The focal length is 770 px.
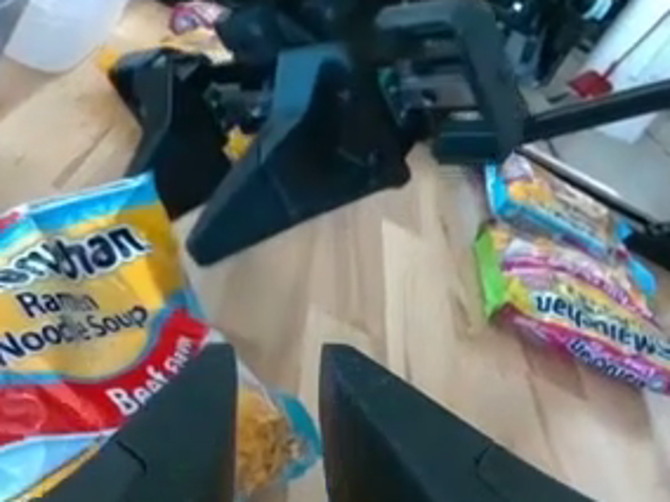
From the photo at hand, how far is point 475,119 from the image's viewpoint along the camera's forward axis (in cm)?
26.0

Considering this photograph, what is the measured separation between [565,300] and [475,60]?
28.4cm

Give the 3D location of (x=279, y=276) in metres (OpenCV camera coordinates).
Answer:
(-0.029, 0.013, 0.387)

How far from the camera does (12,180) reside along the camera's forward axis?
0.331 metres

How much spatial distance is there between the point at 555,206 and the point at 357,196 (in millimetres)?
394

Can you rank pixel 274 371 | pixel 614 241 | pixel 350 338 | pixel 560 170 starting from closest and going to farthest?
pixel 274 371, pixel 350 338, pixel 614 241, pixel 560 170

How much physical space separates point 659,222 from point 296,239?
0.469m

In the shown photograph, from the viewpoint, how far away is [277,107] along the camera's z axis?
0.825ft

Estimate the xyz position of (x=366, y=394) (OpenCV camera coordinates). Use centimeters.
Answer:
(0.3, 1.6, 8.9)

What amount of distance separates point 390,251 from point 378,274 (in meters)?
0.039

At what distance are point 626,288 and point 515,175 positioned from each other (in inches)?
5.66

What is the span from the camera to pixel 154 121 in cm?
29.0

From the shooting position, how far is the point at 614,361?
1.581 feet

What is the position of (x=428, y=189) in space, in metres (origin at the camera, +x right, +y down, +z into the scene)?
(0.069, -0.048, 0.609)

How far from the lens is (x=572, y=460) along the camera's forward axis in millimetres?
394

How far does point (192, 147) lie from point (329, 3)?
75mm

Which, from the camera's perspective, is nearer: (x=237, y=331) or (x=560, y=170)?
(x=237, y=331)

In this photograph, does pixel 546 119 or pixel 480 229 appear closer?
pixel 480 229

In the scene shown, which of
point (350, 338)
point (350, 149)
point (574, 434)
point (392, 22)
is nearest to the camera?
point (392, 22)

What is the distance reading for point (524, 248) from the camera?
0.520 meters

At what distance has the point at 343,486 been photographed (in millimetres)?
93

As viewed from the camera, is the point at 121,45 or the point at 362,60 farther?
the point at 121,45

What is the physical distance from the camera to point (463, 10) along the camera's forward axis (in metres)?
0.226
